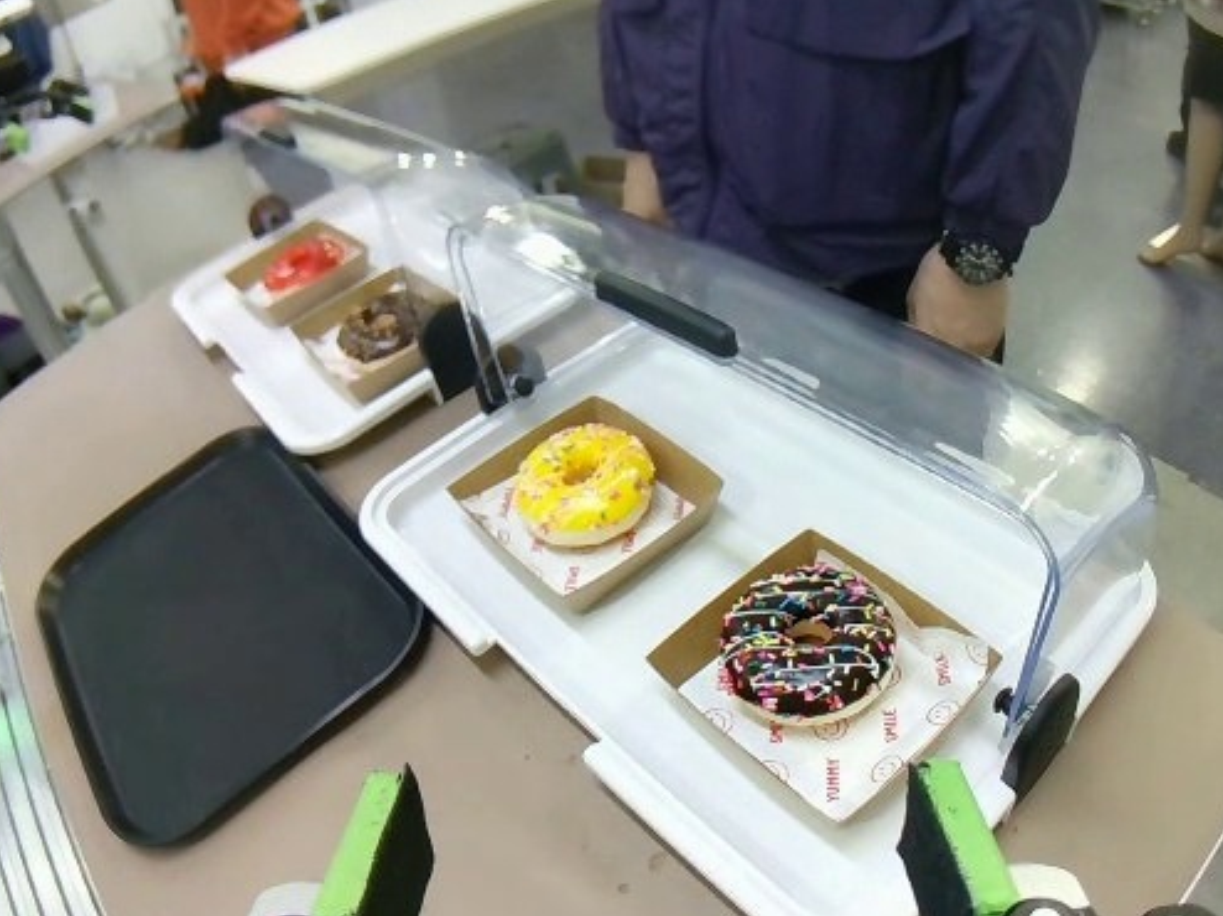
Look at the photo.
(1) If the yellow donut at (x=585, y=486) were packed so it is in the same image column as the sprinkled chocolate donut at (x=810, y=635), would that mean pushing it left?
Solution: No.
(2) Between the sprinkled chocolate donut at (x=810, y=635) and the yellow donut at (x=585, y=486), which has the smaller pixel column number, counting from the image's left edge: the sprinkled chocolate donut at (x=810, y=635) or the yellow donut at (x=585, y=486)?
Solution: The yellow donut.
